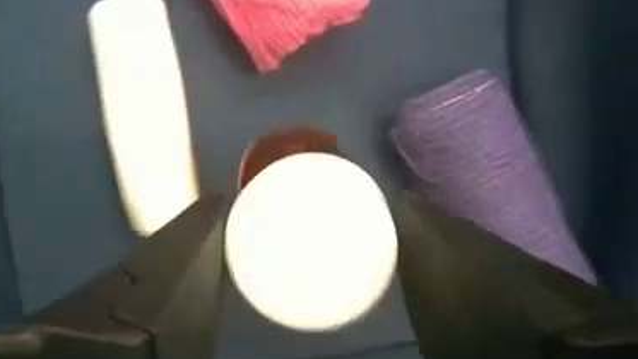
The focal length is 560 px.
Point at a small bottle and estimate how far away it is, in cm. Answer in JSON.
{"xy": [310, 236], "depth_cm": 8.7}
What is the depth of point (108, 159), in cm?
19.6
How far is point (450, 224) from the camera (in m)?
0.088
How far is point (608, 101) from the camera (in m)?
0.187
